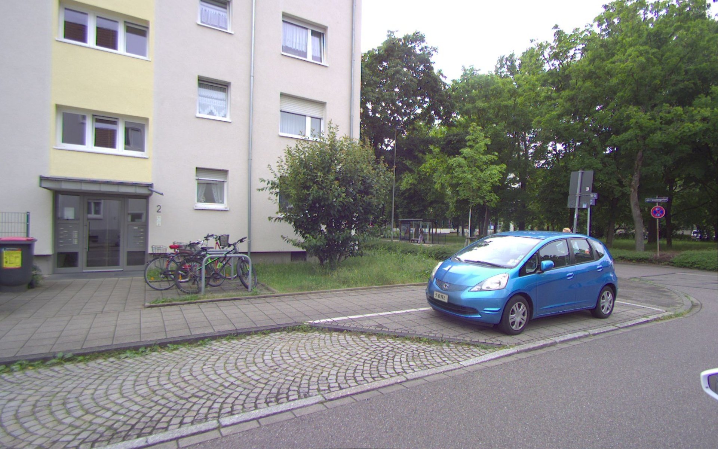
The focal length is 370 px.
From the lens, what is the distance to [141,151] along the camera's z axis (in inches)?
430

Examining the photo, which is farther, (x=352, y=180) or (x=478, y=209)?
(x=478, y=209)

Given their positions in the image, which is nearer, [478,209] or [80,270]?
[80,270]

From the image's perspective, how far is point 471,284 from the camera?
5643mm

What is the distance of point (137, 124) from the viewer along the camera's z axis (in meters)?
12.5

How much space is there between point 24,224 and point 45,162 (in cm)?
254

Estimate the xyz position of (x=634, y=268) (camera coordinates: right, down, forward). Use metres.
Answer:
(11.09, 1.61, 14.99)

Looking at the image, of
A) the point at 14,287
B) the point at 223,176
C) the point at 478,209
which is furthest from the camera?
the point at 478,209

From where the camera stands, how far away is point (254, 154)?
12371mm

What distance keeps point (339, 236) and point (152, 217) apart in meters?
5.69

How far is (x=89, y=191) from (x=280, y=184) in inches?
219

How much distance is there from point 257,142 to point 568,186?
9.58 m

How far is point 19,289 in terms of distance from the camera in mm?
7253

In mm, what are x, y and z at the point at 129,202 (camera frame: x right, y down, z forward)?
(-7719, -768, 12234)

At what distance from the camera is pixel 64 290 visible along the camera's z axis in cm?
737

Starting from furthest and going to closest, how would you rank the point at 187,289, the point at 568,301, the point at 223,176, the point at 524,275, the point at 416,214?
1. the point at 416,214
2. the point at 223,176
3. the point at 187,289
4. the point at 568,301
5. the point at 524,275

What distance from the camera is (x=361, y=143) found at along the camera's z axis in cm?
1067

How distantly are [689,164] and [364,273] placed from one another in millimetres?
23205

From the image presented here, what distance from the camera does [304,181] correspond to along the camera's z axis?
31.2 ft

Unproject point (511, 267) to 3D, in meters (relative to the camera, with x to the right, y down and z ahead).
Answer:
(2.30, 0.60, 5.65)

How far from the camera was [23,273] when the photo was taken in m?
7.42

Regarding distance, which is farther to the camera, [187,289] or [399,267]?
[399,267]

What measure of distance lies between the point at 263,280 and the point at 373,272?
271cm
